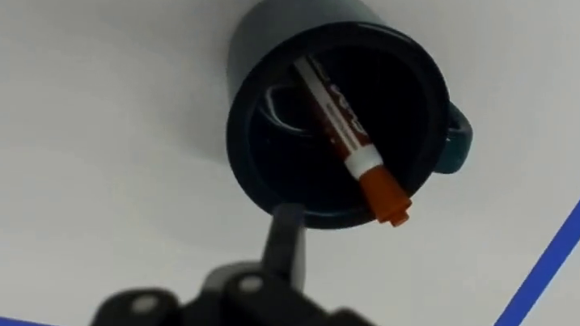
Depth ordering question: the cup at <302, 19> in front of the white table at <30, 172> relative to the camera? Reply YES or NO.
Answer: YES
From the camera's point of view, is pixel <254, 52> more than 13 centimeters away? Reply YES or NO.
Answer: YES
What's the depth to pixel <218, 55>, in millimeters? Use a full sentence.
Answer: Relative to the camera, pixel <218, 55> sits at a depth of 337 millimeters.
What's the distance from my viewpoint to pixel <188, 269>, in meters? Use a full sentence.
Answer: The camera sees pixel <188, 269> at a depth of 0.407 meters.
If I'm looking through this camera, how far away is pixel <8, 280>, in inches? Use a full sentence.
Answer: Pixel <8, 280> appears at a camera distance of 15.4 inches.
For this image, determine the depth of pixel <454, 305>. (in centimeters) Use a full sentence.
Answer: The distance from the camera to pixel <454, 305> is 47.0 centimeters.
